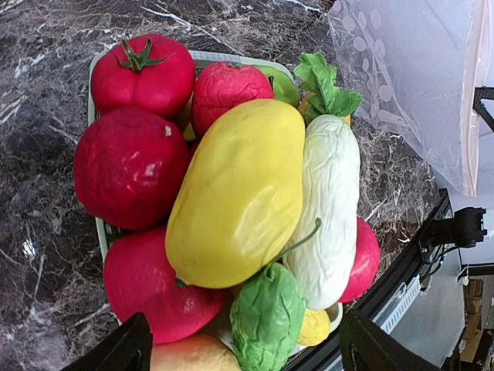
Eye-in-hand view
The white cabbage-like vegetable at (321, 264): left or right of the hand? Right.
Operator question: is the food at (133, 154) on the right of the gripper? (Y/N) N.
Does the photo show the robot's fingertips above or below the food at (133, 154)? Below.
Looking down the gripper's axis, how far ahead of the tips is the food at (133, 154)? 2.1 inches.
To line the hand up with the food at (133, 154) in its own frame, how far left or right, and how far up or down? 2.1 inches to the left and 2.1 inches up.
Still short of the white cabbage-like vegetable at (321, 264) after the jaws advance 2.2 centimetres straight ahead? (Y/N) Y.
